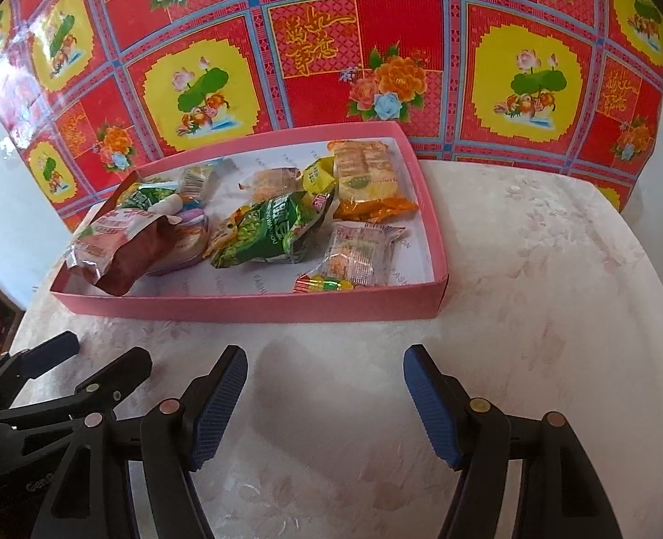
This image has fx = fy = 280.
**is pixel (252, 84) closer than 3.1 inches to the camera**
No.

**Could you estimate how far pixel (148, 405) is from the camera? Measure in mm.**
Roughly 116 millimeters.

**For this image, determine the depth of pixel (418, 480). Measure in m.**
I'd estimate 0.087 meters.

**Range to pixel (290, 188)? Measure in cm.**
Depth: 18.9 centimeters.

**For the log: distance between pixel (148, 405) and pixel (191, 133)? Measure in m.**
It comes to 0.240 meters.

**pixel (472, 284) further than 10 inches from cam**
No.

